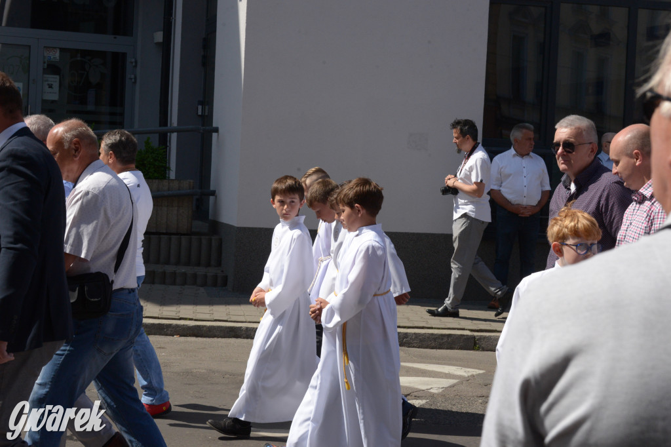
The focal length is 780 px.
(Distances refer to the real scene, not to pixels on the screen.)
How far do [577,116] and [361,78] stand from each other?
5.51m

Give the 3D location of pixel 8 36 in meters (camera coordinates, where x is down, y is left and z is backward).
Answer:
(-3.56, 6.21, -14.87)

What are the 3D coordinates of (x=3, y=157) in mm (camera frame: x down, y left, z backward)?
(-258, 1300, -3062)

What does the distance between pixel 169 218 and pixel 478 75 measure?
15.6 feet

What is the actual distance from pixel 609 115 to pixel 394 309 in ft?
26.1

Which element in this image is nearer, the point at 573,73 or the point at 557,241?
the point at 557,241

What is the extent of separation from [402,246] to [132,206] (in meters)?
7.02

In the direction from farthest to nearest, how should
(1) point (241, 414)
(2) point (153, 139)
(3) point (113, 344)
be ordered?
(2) point (153, 139)
(1) point (241, 414)
(3) point (113, 344)

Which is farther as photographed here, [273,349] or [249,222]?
[249,222]

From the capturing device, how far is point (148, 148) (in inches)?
457

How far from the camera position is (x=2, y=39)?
48.9 ft

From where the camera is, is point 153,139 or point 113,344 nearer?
point 113,344

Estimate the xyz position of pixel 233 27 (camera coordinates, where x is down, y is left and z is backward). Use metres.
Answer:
(-2.73, 1.42, -10.88)

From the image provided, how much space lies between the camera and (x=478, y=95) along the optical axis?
1055 cm

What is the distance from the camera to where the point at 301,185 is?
5434 millimetres

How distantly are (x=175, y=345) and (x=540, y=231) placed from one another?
5.67 metres

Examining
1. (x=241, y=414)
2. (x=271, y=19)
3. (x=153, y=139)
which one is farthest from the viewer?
(x=153, y=139)

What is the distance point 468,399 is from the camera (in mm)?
6215

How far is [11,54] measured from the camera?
49.1ft

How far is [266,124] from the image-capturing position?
33.7ft

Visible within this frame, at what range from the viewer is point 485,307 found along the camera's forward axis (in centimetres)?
1035

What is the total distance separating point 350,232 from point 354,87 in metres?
6.12

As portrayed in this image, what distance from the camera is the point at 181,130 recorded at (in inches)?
450
